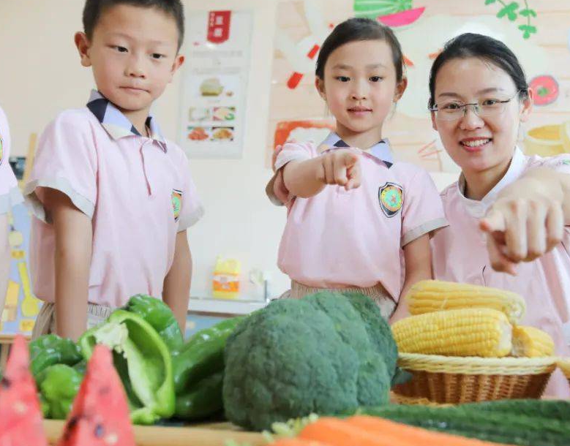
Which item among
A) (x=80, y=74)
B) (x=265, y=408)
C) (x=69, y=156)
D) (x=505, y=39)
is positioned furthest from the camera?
(x=80, y=74)

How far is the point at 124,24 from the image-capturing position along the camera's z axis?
4.99 ft

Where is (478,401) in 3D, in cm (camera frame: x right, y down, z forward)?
(27, 24, 92)

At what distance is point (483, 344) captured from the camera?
957 millimetres

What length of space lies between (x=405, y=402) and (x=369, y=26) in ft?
3.29

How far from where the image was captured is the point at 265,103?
13.7 feet

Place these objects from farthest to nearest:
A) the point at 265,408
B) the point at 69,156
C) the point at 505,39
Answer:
the point at 505,39
the point at 69,156
the point at 265,408

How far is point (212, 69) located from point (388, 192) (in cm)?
290

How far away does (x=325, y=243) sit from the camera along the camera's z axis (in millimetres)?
1643

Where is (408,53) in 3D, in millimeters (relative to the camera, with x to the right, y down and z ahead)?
(709, -975, 3886)

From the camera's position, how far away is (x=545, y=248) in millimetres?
795

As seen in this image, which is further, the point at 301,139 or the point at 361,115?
the point at 301,139

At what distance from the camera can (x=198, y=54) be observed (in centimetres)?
432

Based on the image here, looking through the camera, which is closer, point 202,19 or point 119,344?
point 119,344

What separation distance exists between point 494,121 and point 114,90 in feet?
2.83

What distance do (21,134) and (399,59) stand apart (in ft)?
12.0

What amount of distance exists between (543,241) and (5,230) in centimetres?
106

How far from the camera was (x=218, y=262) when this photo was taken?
159 inches

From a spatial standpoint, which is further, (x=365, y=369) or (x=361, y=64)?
(x=361, y=64)

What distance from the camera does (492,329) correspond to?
0.96 meters

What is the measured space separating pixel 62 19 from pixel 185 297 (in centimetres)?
353

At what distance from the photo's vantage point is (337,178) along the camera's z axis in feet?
3.84

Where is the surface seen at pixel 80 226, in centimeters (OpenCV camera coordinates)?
(-44, 1, 146)
